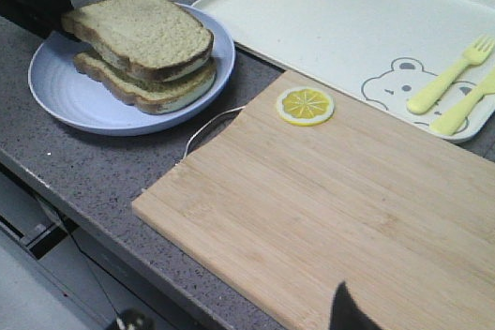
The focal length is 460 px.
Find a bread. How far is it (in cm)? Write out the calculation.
Pixel: (149, 38)
Edges: (82, 40), (213, 40)
Span in pixels = 213 - 82 = 131 px
Actual span ≈ 13.7 cm
Depth = focal length * actual span / span in pixels = 460 * 13.7 / 131 = 48.1 cm
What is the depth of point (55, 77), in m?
0.522
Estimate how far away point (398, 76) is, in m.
0.513
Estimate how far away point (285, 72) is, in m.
0.503
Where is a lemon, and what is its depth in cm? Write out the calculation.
Pixel: (305, 106)
Edges: (276, 105), (333, 105)
Span in pixels = 333 - 276 = 57 px
Actual span ≈ 5.7 cm
Depth = focal length * actual span / span in pixels = 460 * 5.7 / 57 = 46.0 cm
